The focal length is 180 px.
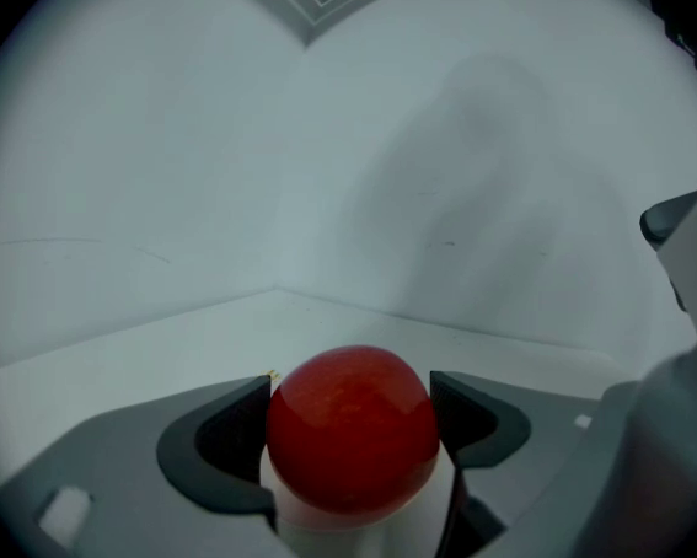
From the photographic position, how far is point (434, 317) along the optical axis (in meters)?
0.334

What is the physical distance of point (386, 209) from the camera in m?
0.349

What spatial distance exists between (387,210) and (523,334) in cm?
36.1

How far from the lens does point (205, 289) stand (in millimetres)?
351

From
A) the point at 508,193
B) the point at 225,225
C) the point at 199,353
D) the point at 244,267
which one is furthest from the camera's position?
the point at 244,267

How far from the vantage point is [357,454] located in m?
0.051

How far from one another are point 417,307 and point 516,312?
194 mm

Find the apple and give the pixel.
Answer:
(350,430)

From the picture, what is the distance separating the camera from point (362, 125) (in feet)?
1.136

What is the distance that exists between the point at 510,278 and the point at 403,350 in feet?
0.775

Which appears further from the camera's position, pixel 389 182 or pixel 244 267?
pixel 244 267

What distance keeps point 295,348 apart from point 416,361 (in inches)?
6.66

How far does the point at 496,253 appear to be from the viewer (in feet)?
0.893

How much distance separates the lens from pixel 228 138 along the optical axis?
0.318 meters

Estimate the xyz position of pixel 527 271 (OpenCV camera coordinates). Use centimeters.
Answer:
(31.7, -1.9, 24.8)

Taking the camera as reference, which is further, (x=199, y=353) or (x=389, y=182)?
(x=389, y=182)

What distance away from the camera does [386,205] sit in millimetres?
349

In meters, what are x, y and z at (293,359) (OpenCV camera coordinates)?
(-0.073, 0.105, 0.226)
